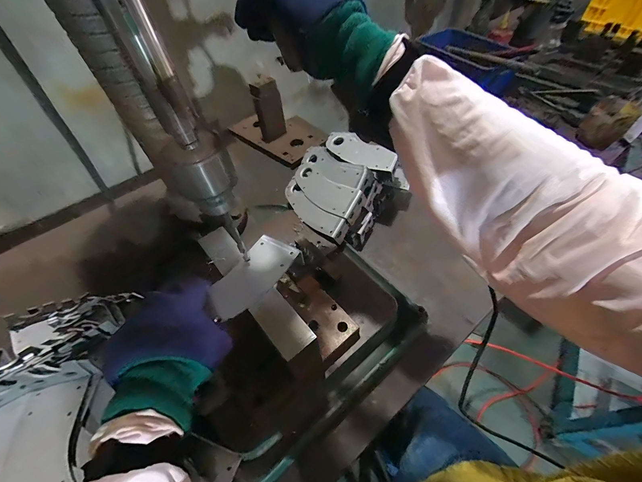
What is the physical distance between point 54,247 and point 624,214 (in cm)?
95.5

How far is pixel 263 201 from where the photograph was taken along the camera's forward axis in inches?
31.33

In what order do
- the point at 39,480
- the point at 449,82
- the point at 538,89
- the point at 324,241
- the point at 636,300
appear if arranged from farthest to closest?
the point at 538,89 → the point at 324,241 → the point at 39,480 → the point at 449,82 → the point at 636,300

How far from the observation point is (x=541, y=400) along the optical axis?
1016 mm

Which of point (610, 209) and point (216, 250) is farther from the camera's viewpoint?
point (216, 250)

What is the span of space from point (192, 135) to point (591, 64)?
1157 mm

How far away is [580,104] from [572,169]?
90.4 cm

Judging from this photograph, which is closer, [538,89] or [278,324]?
[278,324]

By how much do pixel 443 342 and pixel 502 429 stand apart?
0.879 m

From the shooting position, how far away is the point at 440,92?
23.1cm

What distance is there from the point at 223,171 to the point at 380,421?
1.339ft

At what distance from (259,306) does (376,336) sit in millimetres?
191

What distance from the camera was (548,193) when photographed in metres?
0.209

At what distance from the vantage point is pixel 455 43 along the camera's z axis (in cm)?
93.4

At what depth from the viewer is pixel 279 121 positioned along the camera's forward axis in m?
0.814

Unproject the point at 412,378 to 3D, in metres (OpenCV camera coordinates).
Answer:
(0.140, 0.211, 0.437)

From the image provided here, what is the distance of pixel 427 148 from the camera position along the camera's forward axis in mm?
249

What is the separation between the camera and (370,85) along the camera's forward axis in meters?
0.245

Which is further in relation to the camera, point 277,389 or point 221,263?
point 277,389

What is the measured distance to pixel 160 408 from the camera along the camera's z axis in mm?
232

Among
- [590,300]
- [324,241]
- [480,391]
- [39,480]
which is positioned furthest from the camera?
[480,391]

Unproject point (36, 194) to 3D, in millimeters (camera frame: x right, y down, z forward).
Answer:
(-948, -155, 964)

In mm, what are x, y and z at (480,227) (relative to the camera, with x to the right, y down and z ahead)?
(147, -12, 260)
